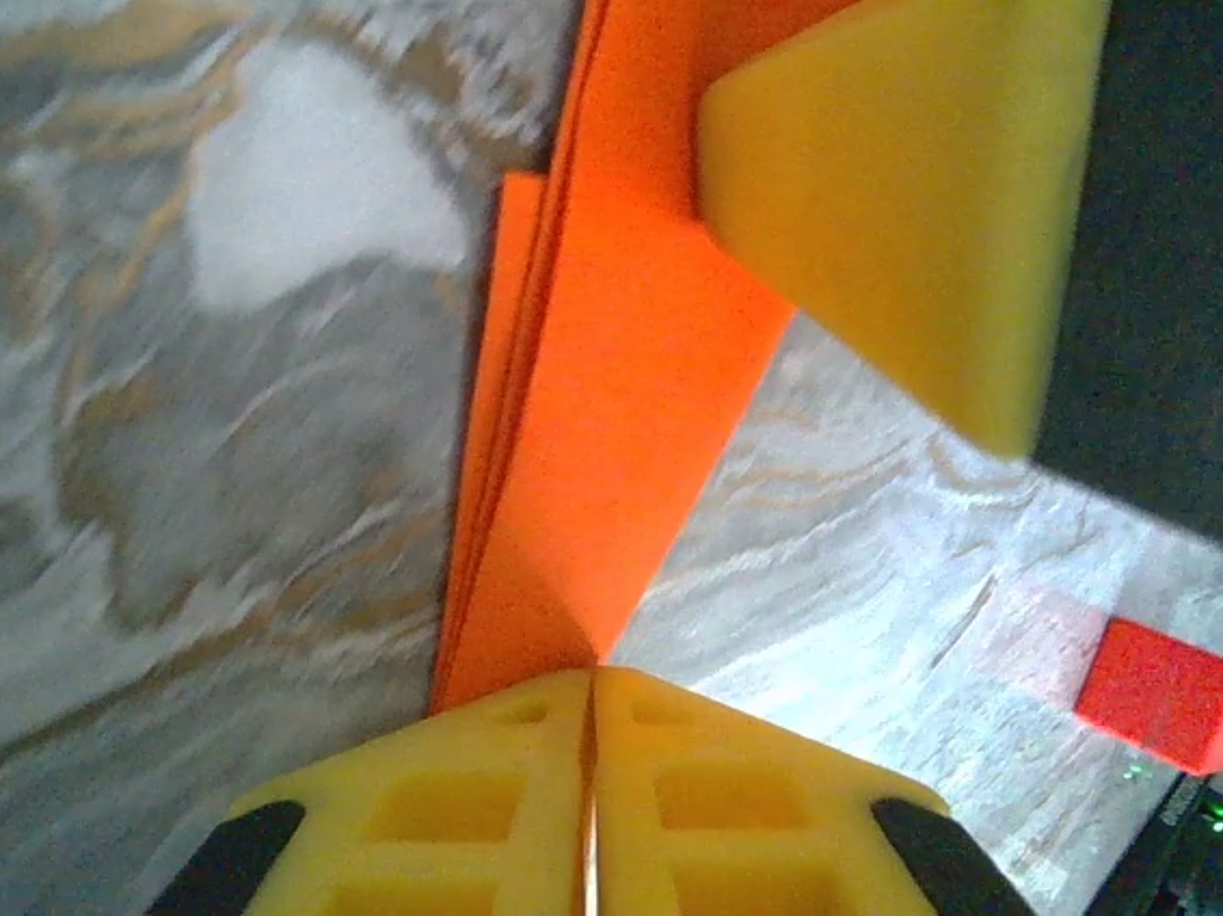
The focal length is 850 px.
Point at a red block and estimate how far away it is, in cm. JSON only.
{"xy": [1154, 690], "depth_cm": 21.7}
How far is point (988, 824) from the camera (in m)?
0.20
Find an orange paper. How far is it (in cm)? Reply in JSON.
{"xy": [632, 338], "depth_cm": 8.2}
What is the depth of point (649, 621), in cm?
9.8
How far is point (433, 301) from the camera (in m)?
0.07
